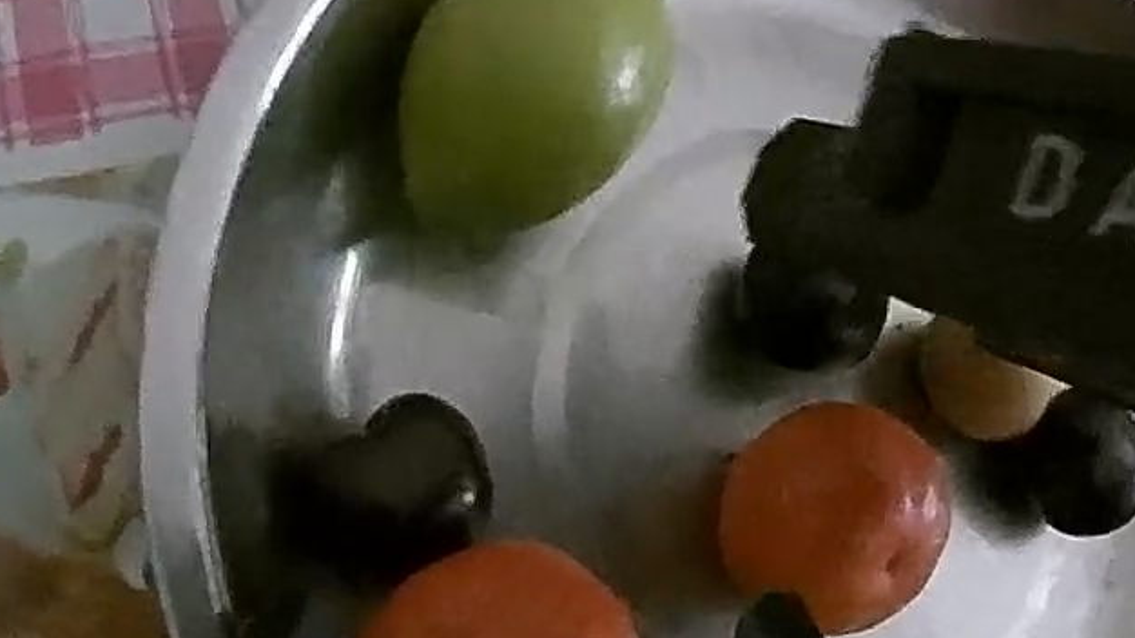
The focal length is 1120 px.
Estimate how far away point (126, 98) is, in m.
0.169
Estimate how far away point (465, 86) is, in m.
0.156
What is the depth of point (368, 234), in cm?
17.1
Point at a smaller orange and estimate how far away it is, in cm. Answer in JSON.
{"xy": [838, 506], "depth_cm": 15.6}
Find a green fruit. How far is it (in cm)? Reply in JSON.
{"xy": [535, 73], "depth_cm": 15.6}
